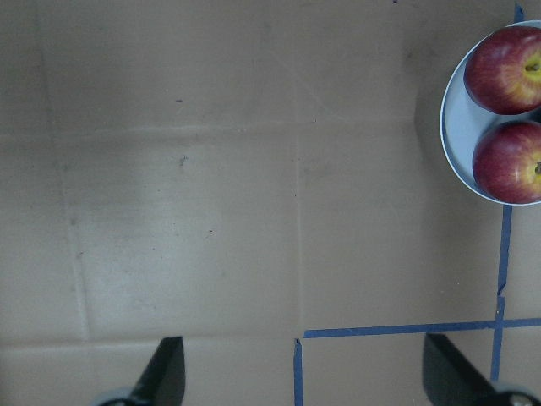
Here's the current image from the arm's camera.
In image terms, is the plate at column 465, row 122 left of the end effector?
No.
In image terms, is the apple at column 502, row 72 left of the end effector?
No.
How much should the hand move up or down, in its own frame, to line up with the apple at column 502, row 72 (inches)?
Up: 6.0 in.
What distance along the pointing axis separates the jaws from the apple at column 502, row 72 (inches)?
7.6 in.
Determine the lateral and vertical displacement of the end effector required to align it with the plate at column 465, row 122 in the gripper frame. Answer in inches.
Right: 7.3 in / up: 4.6 in.
